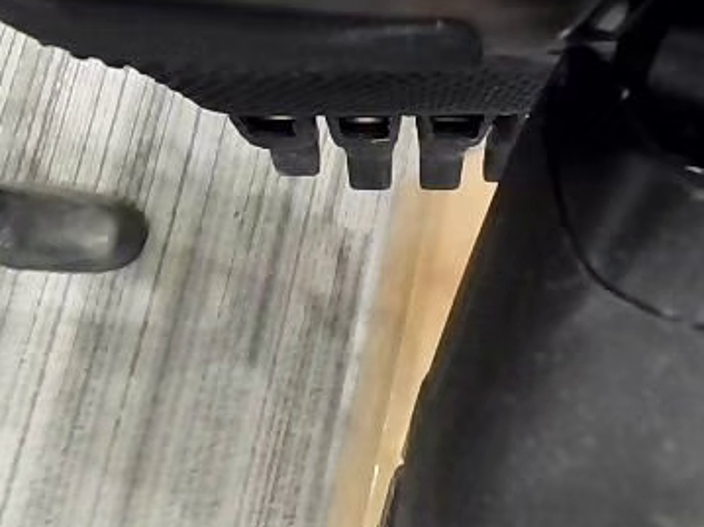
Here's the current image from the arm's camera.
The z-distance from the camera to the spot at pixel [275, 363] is 22.0 in.
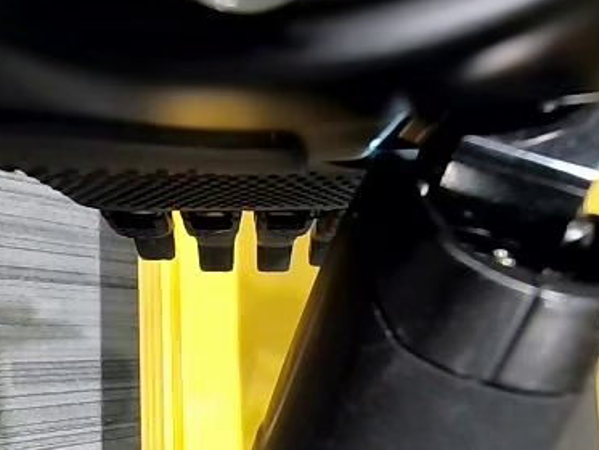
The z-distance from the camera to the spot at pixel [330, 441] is 2.9 in.
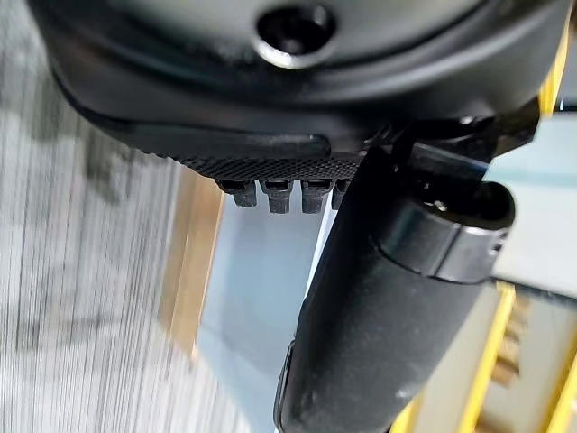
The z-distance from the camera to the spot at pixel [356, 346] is 3.0 in.
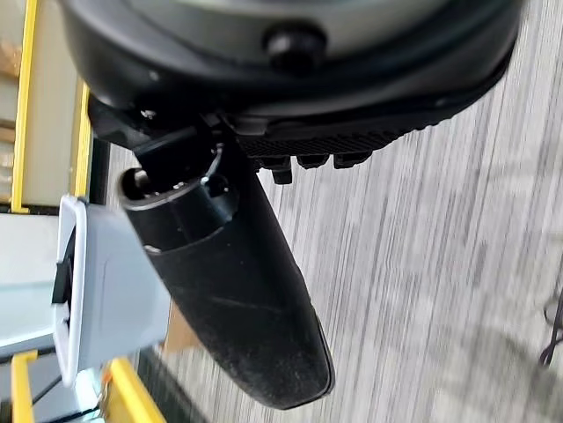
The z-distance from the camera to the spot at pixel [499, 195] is 18.8 in.
